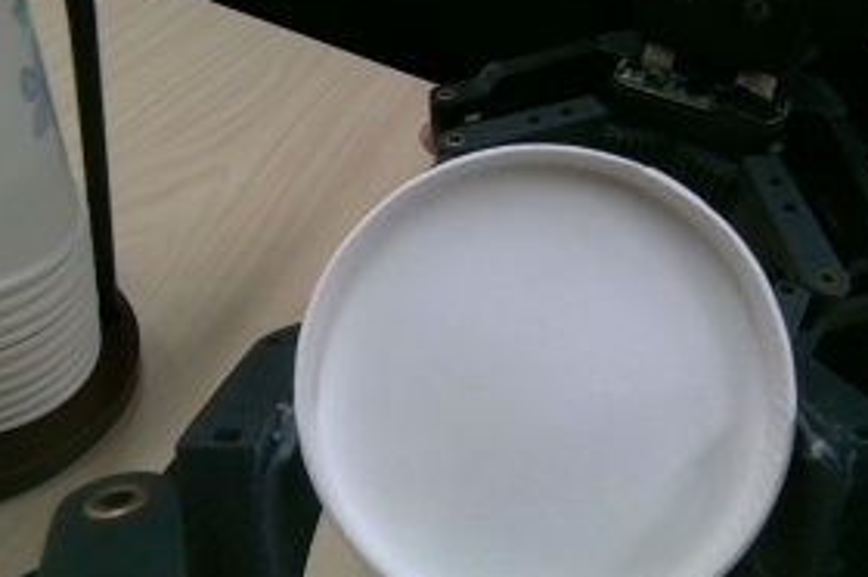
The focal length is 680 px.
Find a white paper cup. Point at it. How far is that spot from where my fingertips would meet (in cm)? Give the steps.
Where the fingertips would meet: pixel (510, 370), depth ≈ 11.4 cm
White paper cup: pixel (547, 380), depth ≈ 8.0 cm
Forward = object depth - fingertip depth = 8.0 - 11.4 = -3.4 cm
Right of the fingertips ≈ 0.2 cm
Down from the fingertips ≈ -0.1 cm
Distance = √(forward² + right² + down²) = √((-3.4)² + 0.2² + (-0.1)²) = 3.4 cm
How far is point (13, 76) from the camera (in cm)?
14.1
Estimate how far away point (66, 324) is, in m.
0.19
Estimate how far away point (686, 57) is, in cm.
18.4
